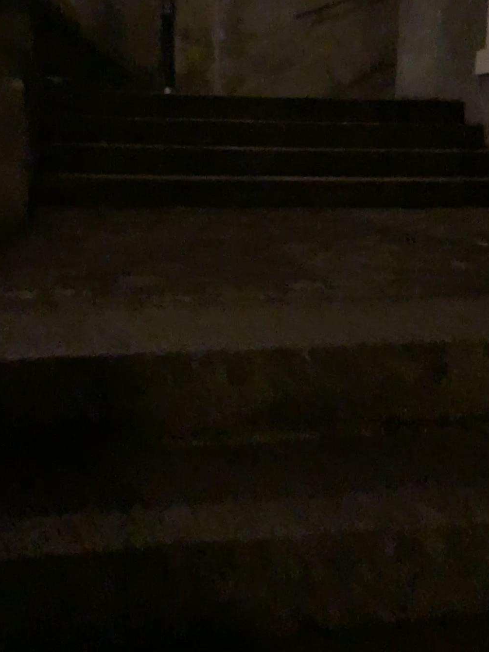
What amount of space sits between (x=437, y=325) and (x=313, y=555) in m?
0.59

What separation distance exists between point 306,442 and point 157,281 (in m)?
0.66

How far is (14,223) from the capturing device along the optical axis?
276cm

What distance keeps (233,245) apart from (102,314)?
3.24 feet

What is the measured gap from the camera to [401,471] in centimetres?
129

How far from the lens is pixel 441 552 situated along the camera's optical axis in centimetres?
115

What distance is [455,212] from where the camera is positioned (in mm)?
3599

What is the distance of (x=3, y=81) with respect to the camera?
8.51 ft

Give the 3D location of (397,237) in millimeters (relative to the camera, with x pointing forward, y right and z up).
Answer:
(2697, 537, 307)

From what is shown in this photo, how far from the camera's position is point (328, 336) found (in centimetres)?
145

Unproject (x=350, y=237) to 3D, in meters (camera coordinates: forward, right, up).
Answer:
(2.70, 0.37, 0.31)

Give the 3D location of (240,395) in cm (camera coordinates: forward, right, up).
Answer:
(137, -1, -12)

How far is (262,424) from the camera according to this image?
4.61ft

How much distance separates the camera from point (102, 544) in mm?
1083

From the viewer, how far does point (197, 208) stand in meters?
3.56
